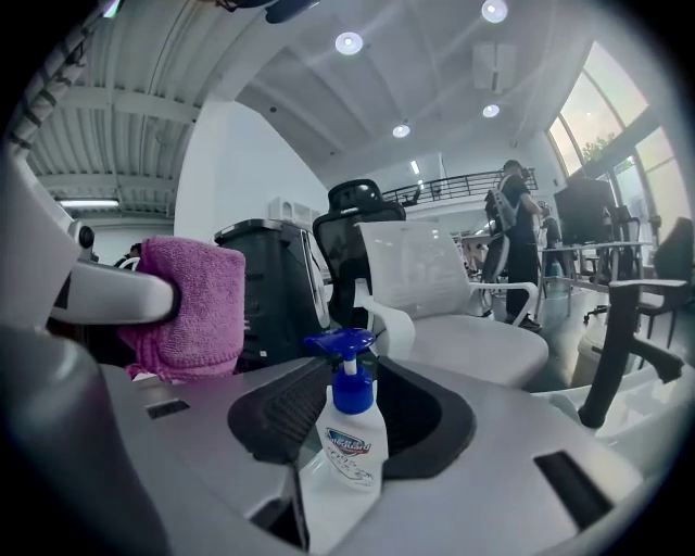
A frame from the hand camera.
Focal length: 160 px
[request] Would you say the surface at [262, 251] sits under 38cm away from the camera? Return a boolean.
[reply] false
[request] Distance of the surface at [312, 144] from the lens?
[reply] 460cm
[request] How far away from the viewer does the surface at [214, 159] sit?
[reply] 85cm
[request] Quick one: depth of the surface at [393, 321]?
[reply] 29cm
